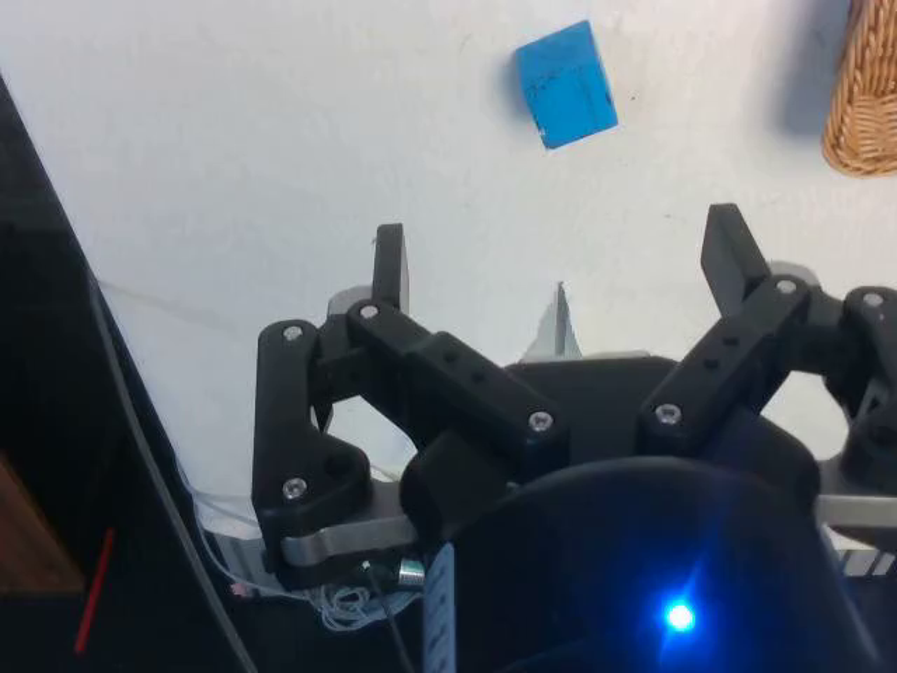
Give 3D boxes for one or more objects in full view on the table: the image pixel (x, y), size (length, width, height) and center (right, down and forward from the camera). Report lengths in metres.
- blue cube: [564, 80], [0.049, 0.048, 0.053], [0.075, -0.163, 0.547] m

